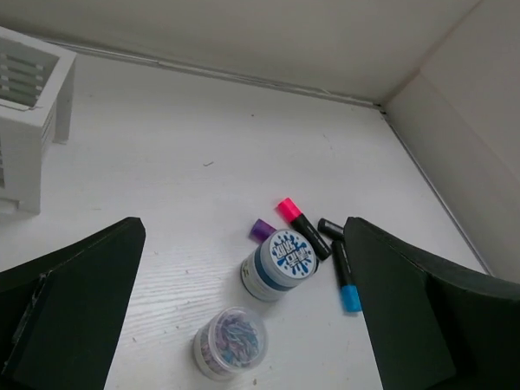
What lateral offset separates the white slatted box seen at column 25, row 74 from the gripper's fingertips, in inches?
left by 8.4
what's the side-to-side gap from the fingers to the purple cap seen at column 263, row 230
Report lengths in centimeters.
right by 1.5
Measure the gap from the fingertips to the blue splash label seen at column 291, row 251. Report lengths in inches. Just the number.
9.6
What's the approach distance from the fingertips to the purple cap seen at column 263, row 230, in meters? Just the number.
0.159
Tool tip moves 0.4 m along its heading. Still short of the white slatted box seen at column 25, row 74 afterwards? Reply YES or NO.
NO
